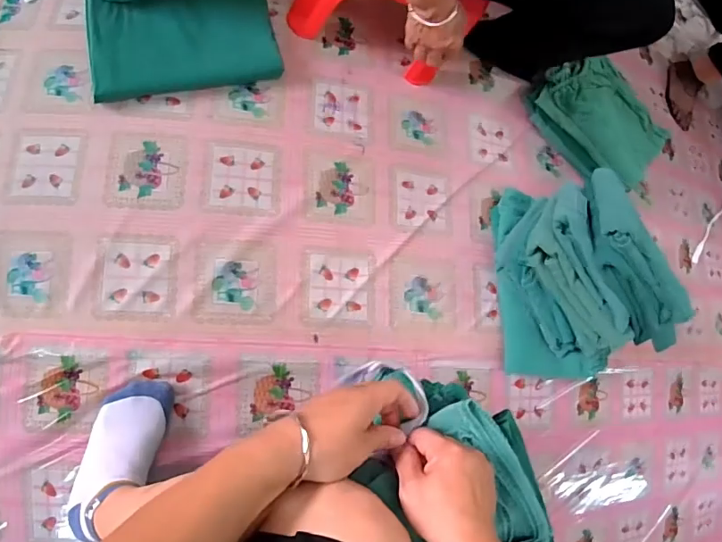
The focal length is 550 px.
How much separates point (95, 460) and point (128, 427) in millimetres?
60

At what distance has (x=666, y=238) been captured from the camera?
115.0 cm

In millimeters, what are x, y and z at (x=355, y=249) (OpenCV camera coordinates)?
(-8, -32, 831)

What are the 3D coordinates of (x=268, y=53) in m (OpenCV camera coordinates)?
(-0.145, -0.344, 0.807)

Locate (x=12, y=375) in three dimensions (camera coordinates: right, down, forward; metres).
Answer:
(-0.460, 0.121, 0.606)

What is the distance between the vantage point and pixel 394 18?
97.5 centimetres

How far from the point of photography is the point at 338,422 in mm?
399

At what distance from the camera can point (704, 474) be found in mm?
1072

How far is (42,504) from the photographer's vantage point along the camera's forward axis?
582 mm

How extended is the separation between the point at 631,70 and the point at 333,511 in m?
1.358

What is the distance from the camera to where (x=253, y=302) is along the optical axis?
0.747m

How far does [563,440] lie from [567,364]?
0.139 m

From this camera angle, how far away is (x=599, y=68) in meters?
1.034

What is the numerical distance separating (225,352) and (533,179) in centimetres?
65.9

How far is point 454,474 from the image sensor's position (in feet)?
1.294

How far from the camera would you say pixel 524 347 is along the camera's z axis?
88.4 centimetres
